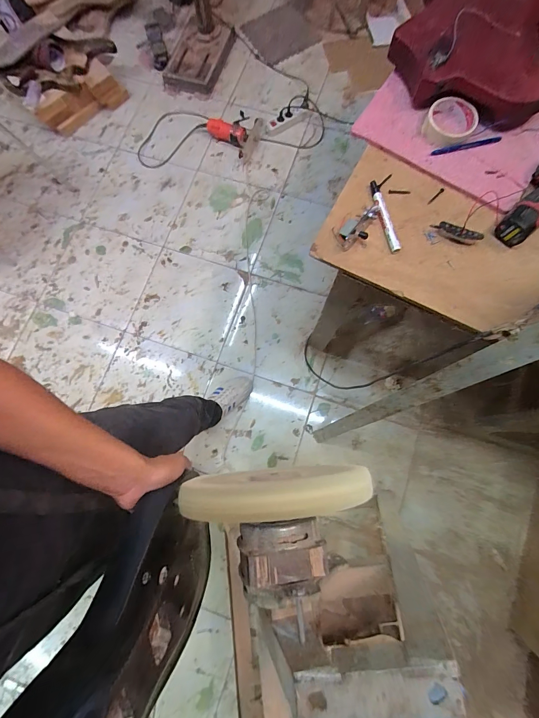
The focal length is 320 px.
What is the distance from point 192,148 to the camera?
1.433 metres

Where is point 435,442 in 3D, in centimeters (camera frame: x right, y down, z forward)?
(59.3, 30.0, 115.8)

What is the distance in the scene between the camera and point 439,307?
1.764 ft

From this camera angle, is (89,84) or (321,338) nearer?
(321,338)

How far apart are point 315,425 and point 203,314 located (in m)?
0.610

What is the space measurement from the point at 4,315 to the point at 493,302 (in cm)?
166.8

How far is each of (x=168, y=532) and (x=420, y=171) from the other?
732 millimetres

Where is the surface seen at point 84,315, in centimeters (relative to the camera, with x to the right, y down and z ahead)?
(-74.6, -17.6, 130.7)

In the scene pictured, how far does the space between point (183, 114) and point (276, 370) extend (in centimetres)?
125.3

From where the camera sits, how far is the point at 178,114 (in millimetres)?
1464

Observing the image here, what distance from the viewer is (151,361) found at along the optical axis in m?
1.263

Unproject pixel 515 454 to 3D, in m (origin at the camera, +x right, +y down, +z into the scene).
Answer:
(0.846, 0.328, 1.113)

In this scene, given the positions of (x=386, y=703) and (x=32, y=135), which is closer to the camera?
(x=386, y=703)

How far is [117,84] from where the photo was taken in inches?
55.67

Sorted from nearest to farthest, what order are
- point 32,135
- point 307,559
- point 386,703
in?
point 386,703
point 307,559
point 32,135

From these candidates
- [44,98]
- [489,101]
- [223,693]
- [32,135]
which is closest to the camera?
[489,101]

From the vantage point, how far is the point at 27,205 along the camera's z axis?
1411 millimetres

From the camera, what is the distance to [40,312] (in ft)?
4.295

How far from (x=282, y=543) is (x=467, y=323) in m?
0.442

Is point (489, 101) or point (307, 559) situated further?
point (489, 101)

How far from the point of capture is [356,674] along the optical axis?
31.0 centimetres

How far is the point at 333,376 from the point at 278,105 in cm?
126.8

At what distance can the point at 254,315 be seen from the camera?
1300mm
